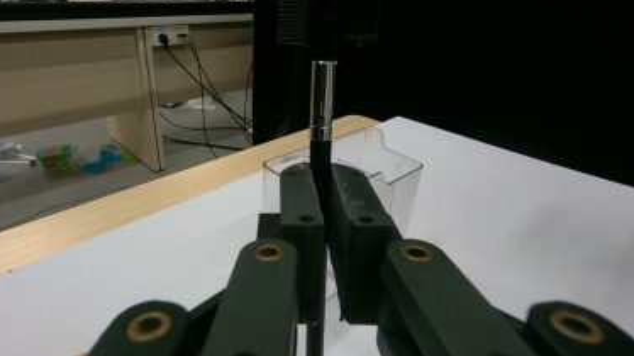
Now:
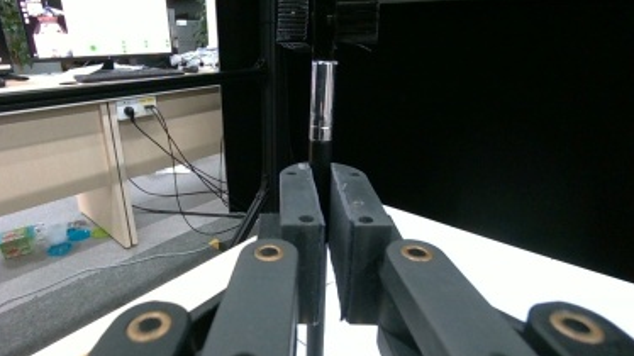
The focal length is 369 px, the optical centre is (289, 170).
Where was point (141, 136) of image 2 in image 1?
[174, 64]
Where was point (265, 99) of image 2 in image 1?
hidden
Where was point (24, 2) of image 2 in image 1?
out of view
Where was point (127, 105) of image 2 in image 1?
[162, 32]
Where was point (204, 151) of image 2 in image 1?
[232, 86]
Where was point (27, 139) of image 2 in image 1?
[69, 57]
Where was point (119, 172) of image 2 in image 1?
[151, 97]
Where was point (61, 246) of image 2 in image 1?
[95, 166]
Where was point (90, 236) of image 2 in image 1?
[121, 159]
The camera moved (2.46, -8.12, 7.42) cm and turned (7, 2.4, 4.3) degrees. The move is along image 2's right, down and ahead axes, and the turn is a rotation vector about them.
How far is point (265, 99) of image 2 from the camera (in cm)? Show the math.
Same point in image 1: hidden, so can't triangulate
Depth by eye ≈ 140.5 cm
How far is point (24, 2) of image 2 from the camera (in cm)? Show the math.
Same point in image 1: out of view, so can't triangulate
Depth by eye ≈ 148.2 cm
